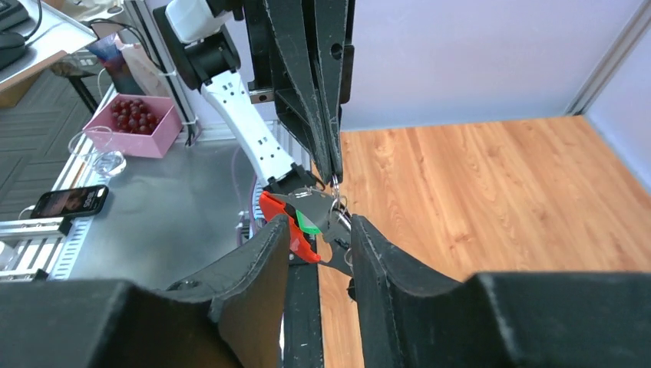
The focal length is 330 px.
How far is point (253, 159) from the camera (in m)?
0.551
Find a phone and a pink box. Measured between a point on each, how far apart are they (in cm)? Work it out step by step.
Phone: pixel (77, 202), depth ≈ 70.3 cm
Pink box: pixel (143, 146), depth ≈ 75.9 cm
Difference across the image ≈ 17.0 cm
Depth difference = 75.9 − 70.3 = 5.6 cm
Straight-line distance = √(difference across the image² + depth difference²) = √(17.0² + 5.6²) = 17.9 cm
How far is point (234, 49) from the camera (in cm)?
53.4
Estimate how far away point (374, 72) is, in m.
0.771
